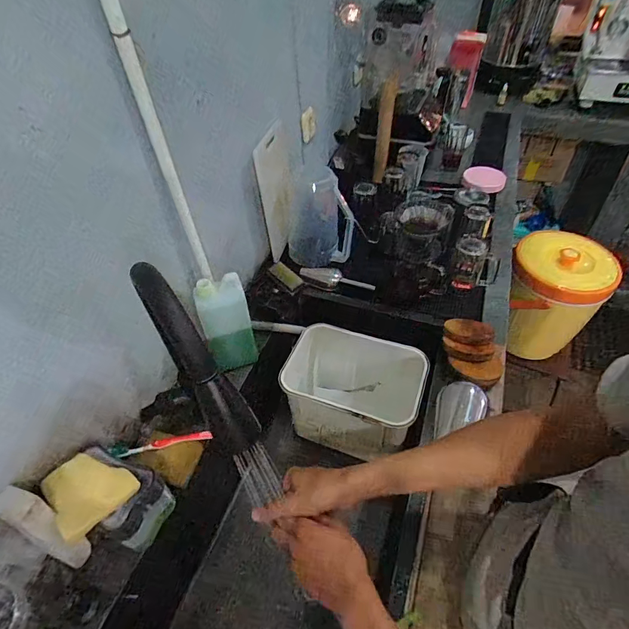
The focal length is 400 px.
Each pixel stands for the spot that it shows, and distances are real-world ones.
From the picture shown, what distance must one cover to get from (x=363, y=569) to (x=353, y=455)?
0.403m

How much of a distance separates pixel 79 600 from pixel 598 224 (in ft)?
7.257

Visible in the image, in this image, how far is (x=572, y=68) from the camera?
1.692 meters

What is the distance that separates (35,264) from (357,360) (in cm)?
60.5

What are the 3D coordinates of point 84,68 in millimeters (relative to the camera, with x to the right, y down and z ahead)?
(-271, -290, 466)

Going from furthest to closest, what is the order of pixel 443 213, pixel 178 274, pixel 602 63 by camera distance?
pixel 602 63 > pixel 443 213 > pixel 178 274

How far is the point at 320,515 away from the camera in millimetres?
516

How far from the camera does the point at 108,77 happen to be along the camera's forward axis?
0.493m

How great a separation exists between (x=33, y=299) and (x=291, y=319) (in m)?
0.527

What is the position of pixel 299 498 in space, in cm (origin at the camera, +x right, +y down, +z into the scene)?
(-2.0, 24.3, 52.2)

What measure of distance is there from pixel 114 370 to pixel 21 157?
32.0 centimetres

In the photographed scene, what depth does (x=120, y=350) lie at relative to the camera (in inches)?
23.83

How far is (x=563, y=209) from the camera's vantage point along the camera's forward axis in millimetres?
1856

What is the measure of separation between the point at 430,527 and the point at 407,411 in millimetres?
293

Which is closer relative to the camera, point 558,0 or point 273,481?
point 273,481

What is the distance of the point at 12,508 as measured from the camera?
1.548 feet

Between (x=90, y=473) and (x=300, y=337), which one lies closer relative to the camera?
(x=90, y=473)

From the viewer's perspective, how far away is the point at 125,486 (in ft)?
1.747

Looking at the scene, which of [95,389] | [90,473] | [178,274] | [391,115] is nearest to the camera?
[90,473]

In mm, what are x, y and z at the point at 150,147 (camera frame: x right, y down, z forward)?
(-238, -242, 574)

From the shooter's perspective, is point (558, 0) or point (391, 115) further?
point (558, 0)

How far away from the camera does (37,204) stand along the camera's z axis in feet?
1.463

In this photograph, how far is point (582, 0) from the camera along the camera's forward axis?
1.591 m
